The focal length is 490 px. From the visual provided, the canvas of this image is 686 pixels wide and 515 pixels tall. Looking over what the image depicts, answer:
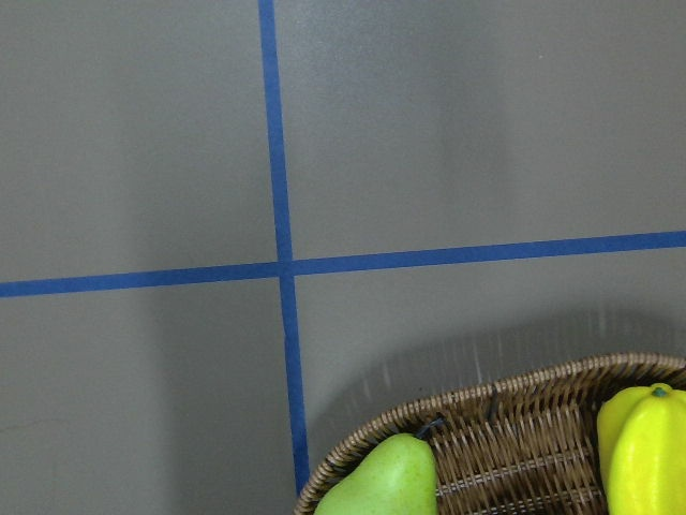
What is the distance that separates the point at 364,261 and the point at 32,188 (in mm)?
238

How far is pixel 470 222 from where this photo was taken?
0.321 meters

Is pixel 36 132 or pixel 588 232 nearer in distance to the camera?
pixel 588 232

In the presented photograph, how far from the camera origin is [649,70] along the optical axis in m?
0.312

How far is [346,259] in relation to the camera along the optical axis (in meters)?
0.328

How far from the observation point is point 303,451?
0.331 metres

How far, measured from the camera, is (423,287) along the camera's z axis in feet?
1.063

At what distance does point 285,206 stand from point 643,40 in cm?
25.3

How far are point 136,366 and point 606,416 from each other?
297 mm

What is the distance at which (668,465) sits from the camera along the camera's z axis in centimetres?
25.1

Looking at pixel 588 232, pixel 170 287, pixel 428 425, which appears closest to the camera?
pixel 428 425

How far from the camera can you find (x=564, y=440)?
0.301 metres

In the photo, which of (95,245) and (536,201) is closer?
(536,201)

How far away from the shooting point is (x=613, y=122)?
314mm

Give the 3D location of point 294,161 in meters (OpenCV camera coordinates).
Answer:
(-0.033, -0.063, 0.330)

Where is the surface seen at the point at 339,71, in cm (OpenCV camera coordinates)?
(-0.3, -12.2, 32.8)

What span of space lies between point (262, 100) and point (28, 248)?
0.635ft

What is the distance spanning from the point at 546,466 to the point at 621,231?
154 millimetres

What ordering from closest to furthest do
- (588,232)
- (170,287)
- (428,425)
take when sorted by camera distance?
(428,425), (588,232), (170,287)

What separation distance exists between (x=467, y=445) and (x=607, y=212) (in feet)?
0.561

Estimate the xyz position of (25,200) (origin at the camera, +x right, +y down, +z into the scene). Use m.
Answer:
(-0.223, -0.039, 0.345)

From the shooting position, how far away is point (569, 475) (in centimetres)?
30.1
